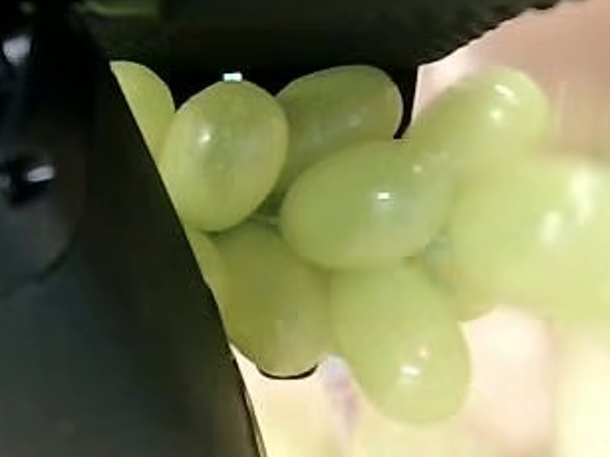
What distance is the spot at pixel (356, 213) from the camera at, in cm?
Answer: 9.5 cm
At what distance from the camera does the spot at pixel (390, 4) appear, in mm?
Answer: 63 mm
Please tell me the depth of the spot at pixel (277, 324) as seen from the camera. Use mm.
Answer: 99 mm
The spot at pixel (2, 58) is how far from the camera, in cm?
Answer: 4.7 cm
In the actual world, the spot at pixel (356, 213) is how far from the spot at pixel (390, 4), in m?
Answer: 0.038 m
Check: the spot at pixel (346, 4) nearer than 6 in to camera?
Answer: yes
